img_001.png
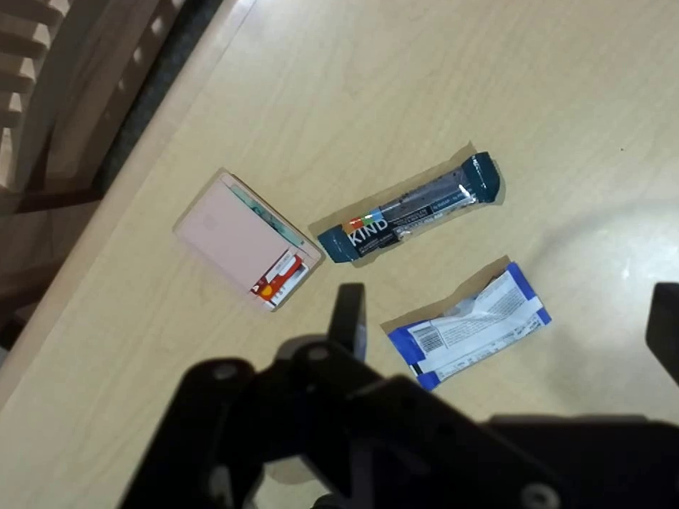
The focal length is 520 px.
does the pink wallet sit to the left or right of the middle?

Left

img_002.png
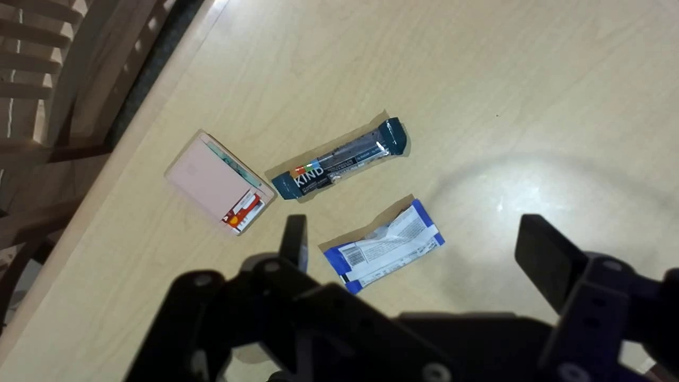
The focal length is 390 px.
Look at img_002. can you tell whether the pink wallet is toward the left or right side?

Left

